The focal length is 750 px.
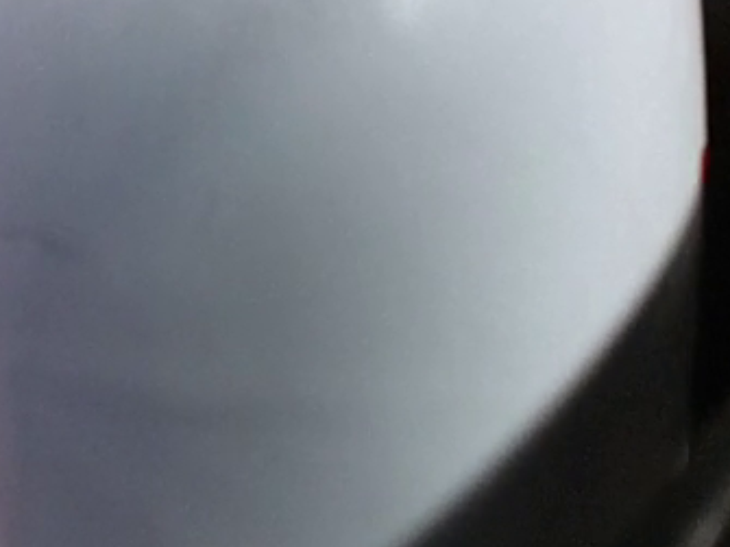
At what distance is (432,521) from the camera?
4.6 cm

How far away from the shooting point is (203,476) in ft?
0.149

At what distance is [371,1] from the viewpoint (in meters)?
0.042

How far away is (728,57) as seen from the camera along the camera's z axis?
0.065m

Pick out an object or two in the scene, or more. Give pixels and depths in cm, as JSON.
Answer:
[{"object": "tube", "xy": [323, 201], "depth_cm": 4.2}]

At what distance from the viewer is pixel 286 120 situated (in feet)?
0.137

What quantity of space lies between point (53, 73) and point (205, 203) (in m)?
0.014

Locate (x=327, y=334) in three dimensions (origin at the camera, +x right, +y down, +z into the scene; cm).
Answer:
(-0.2, 0.4, 4.3)

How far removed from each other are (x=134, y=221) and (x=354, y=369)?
1.6cm

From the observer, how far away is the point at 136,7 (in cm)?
4.3

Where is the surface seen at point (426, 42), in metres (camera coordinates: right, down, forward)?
(0.004, -0.014, 0.043)

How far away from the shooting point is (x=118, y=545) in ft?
0.154

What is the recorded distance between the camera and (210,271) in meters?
0.043
